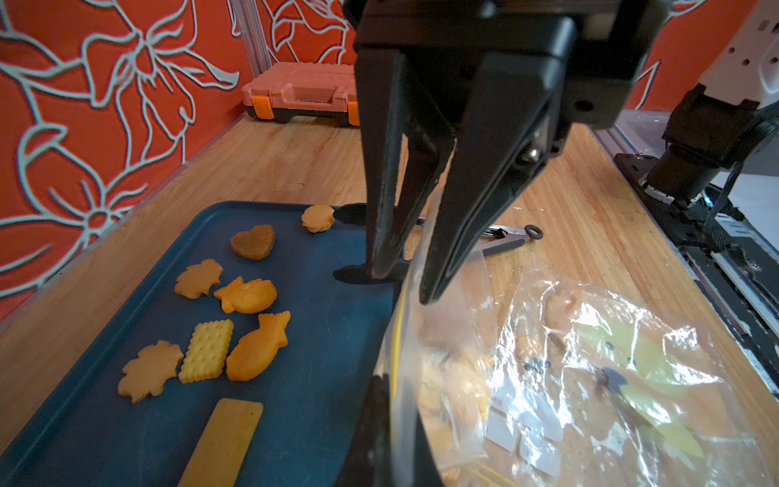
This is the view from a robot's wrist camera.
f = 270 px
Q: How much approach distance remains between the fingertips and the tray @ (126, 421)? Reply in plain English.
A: About 64 millimeters.
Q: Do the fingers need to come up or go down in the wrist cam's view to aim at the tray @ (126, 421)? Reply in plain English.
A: Down, in its own frame.
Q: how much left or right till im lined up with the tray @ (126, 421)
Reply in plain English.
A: I'd say 205 millimeters left.
